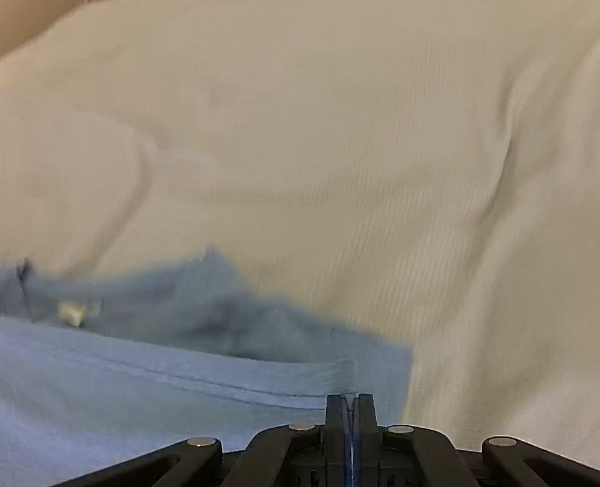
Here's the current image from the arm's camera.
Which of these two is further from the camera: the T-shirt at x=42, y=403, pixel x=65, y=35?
pixel x=65, y=35

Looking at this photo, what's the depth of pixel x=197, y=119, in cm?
about 46.2 centimeters

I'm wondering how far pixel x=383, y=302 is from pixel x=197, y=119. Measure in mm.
about 304 millimeters

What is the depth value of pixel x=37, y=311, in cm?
about 32.0 centimeters

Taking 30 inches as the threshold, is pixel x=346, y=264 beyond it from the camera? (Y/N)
N

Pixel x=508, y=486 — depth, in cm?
about 6.8 centimeters

